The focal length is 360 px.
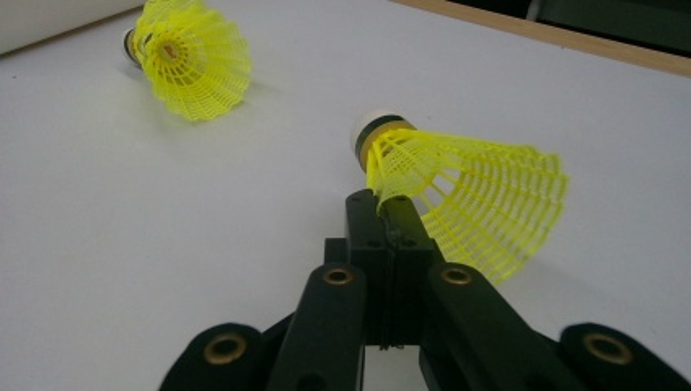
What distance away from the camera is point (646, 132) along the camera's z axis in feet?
0.750

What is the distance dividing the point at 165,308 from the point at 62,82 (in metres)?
0.213

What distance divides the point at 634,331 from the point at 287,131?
0.196 meters

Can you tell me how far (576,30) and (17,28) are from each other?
1679mm

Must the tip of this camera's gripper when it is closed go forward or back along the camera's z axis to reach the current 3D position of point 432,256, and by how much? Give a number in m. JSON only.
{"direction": "back", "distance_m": 0.031}

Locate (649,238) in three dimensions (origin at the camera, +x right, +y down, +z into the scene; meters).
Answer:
(0.149, 0.021, 0.172)

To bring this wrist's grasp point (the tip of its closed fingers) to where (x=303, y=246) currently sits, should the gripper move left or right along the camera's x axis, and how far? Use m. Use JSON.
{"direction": "left", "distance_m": 0.028}

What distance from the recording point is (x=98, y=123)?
22.2cm

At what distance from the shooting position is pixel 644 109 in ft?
0.809

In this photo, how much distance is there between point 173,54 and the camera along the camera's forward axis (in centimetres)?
23.1

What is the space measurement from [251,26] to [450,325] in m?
0.330

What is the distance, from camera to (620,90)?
26.3cm

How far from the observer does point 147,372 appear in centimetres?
12.7

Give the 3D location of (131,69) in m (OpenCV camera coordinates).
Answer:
(-0.162, -0.096, 0.267)

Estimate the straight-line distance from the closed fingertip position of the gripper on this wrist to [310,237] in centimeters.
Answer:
6.2

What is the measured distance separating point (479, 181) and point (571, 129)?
0.121 meters

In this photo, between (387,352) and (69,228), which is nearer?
(387,352)

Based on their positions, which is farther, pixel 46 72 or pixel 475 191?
pixel 46 72

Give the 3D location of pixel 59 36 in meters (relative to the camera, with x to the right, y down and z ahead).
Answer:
(-0.243, -0.135, 0.299)

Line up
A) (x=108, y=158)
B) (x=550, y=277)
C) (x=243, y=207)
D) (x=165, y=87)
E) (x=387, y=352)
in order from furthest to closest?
(x=165, y=87) → (x=108, y=158) → (x=243, y=207) → (x=550, y=277) → (x=387, y=352)

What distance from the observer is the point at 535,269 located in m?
0.158

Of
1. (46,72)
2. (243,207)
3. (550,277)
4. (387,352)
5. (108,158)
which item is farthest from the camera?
(46,72)

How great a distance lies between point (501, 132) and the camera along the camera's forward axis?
22.5 centimetres

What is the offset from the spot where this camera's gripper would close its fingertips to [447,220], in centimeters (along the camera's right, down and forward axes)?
(3.9, 0.5, 5.3)

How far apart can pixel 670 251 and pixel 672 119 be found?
12.6 centimetres

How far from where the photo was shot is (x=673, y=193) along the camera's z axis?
0.633 feet

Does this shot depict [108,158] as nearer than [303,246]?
No
